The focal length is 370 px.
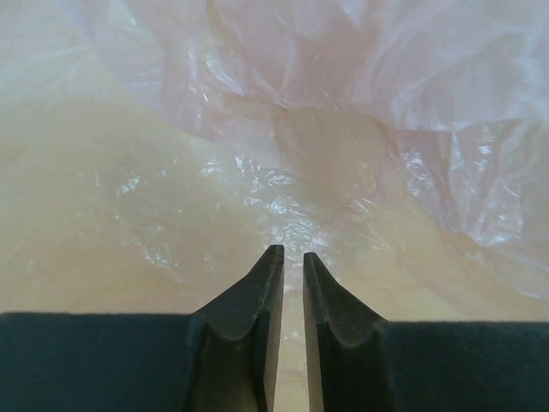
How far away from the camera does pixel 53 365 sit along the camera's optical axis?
3.2 centimetres

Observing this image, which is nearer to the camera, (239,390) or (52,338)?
(52,338)

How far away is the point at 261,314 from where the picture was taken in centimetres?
8.2

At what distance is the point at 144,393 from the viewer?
30 millimetres

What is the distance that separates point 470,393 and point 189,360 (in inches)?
1.00

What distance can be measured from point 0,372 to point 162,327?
0.044 ft

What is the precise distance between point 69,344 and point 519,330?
41 mm

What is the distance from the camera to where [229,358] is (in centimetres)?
4.6

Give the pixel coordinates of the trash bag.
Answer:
[431, 77]

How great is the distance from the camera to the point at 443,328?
0.033 meters

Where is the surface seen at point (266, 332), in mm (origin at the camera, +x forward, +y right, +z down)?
(84, -2, 29)

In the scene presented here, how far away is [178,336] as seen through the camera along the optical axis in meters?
0.035

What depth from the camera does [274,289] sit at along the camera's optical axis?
0.366ft

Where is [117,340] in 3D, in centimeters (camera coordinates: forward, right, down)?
(3.3, -1.4, 1.2)

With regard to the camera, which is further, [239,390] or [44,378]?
[239,390]

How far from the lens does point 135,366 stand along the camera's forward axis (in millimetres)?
32
